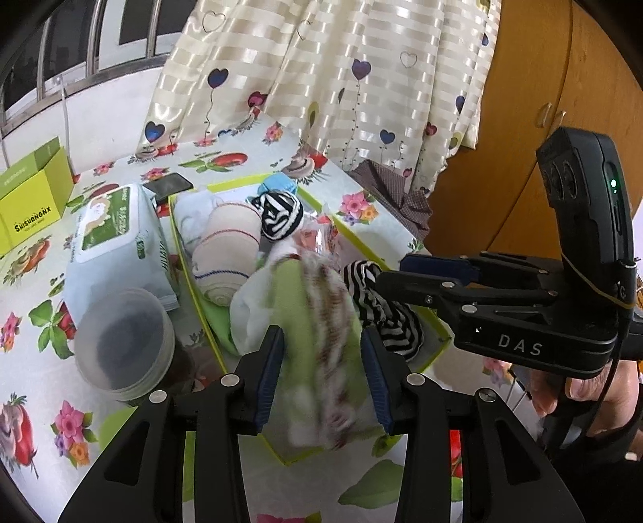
How much farther than the beige rolled sock near <229, 250> is the black-and-white striped ball near <281, 215> from the camera (millimetres)?
46 mm

does the round lidded jar near <125, 342> sit further than 50 mm away from the lens
(yes/no)
Yes

From this vantage point, how far off is the curtain near <342, 81> (millimetres)?
433 mm

How far does the blue cloth near <277, 185> lie from the point of view of this shot (millimetres)?
253 mm

What distance is the shallow green-rimmed box near <189, 278> from the camera at (millimetres)?
170 mm

distance camera the spot at pixel <228, 382>
I need it in millimetres.
74 mm

Along the viewing direction, how far away is the spot at pixel <248, 303> (millimetres)?
141 mm

The spot at pixel <333, 159> closer than 300 mm to the lens? (yes/no)
No

